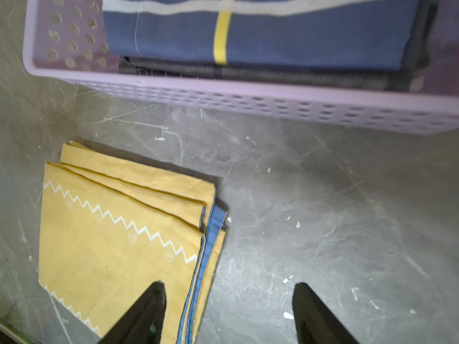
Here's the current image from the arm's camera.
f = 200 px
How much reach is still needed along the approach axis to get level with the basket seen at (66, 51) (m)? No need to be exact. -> 0.16
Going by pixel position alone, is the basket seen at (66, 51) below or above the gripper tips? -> Above
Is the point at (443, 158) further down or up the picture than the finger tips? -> Up
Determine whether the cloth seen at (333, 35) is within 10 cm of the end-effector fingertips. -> No
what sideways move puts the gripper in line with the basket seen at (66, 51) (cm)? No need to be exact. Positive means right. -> -16
